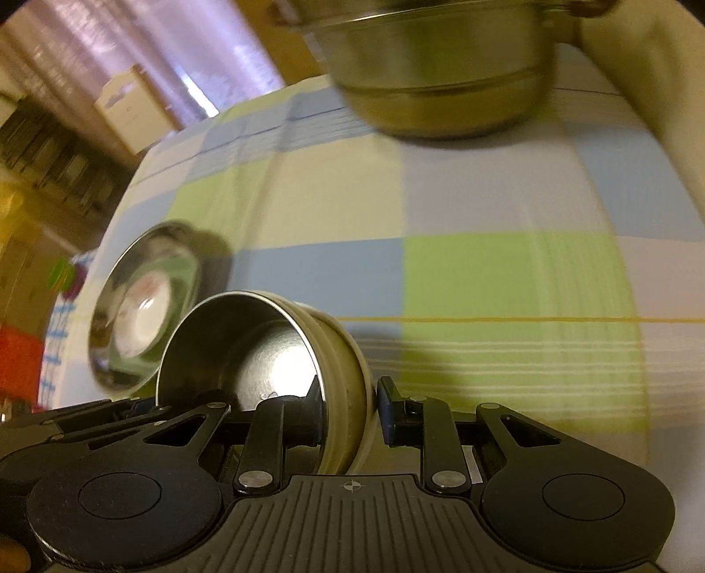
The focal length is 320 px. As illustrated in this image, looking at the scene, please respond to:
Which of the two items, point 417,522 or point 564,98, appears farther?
point 564,98

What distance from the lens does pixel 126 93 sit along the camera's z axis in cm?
94.1

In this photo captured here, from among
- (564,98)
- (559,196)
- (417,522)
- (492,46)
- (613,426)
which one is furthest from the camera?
(564,98)

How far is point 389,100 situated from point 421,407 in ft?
0.865

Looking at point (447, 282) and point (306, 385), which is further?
point (447, 282)

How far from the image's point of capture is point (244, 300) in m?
0.146

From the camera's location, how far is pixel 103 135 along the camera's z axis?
1.451 meters

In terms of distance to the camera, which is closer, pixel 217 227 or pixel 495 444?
pixel 495 444

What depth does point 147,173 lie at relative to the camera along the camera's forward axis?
53.5 centimetres

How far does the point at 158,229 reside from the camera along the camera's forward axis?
1.157 ft

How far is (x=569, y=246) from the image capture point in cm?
20.9

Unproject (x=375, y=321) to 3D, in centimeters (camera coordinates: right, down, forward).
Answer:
(1.8, 1.2, 24.3)

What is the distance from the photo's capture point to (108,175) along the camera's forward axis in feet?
5.719

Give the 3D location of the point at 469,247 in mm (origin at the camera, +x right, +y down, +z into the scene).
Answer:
(91, -44, 239)

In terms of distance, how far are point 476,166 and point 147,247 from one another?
0.387 m

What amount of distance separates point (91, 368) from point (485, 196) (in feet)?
1.520

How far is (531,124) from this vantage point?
26.6 centimetres

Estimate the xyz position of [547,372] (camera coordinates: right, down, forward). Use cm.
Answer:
(12.7, 4.3, 18.3)

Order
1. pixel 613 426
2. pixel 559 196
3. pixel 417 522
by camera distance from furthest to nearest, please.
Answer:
pixel 559 196, pixel 613 426, pixel 417 522

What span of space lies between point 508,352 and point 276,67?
551 mm

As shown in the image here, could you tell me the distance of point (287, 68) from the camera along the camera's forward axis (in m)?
0.445

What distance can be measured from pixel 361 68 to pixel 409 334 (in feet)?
0.743

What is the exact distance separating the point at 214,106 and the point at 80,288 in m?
1.095
